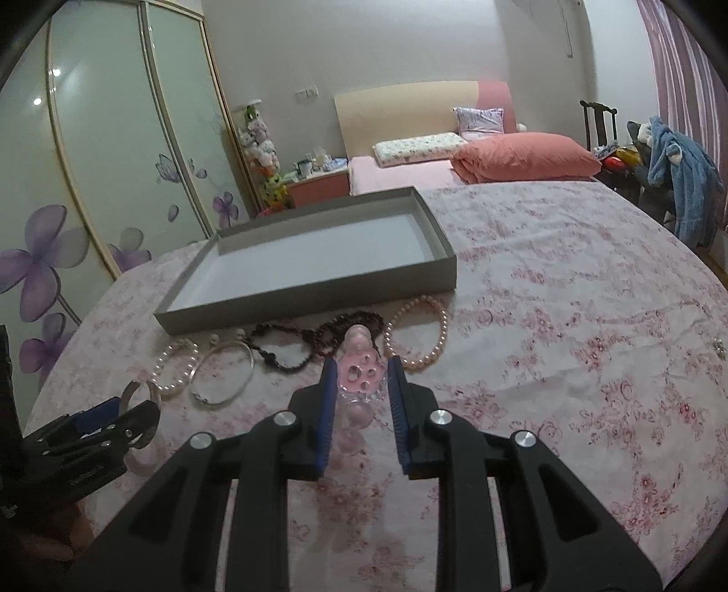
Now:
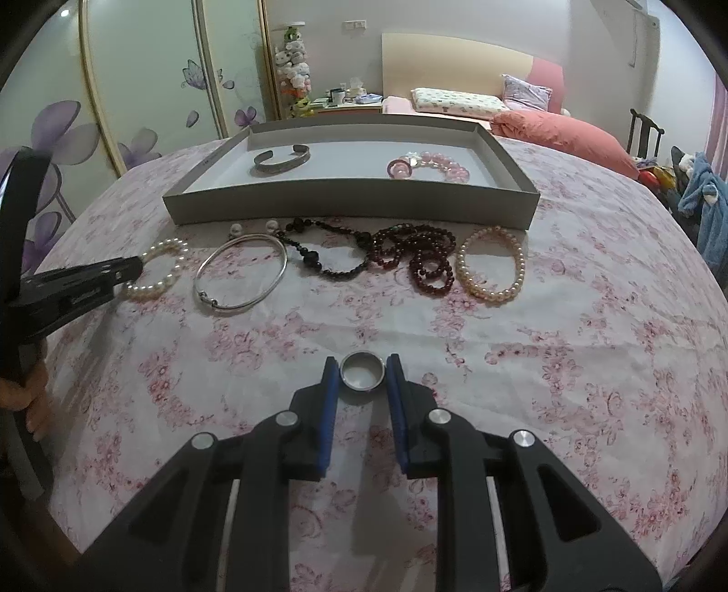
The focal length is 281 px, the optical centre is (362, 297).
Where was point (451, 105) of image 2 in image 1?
[411, 153]
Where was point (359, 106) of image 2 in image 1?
[327, 174]
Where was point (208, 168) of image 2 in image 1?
[185, 282]
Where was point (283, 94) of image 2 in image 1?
[254, 174]
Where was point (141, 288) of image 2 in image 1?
[149, 392]
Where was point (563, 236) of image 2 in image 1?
[494, 281]
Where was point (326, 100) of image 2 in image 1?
[295, 174]
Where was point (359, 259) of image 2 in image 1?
[306, 353]
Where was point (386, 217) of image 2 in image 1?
[329, 310]
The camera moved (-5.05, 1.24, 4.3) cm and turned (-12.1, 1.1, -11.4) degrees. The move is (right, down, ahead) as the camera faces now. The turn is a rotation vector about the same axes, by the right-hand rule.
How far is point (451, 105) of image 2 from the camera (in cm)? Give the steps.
Match in image 1: (411, 153)
Lens distortion: too large to triangulate
Estimated depth ≈ 138.6 cm
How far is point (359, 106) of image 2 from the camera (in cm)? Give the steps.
Match in image 1: (327, 174)
Lens distortion: too large to triangulate
Estimated depth ≈ 158.2 cm
